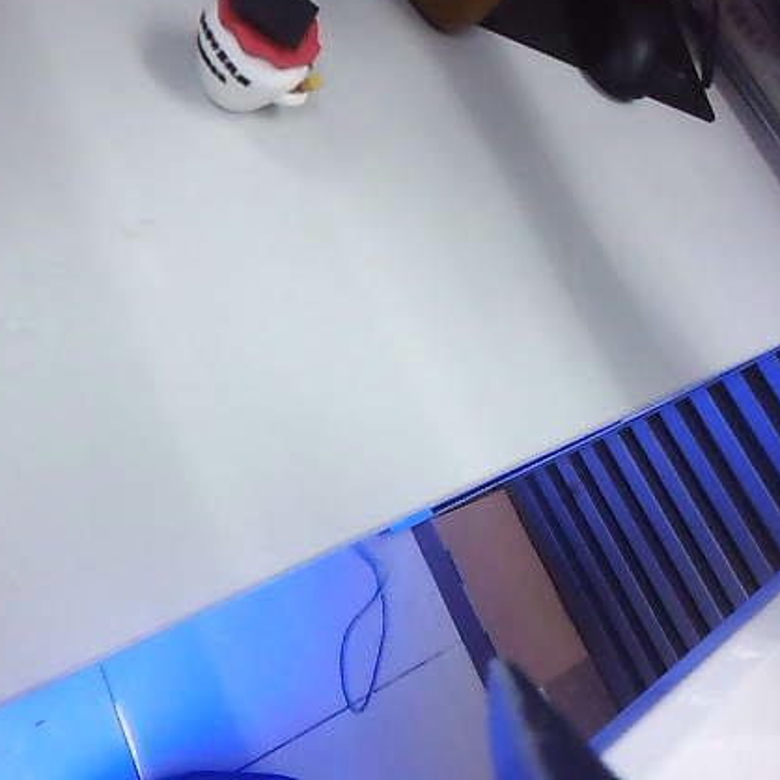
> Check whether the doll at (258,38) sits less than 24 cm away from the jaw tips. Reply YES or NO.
NO.
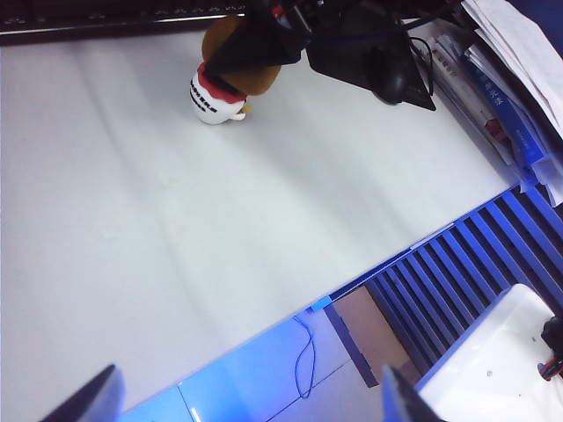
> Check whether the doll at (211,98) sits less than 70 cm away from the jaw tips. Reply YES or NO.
YES.
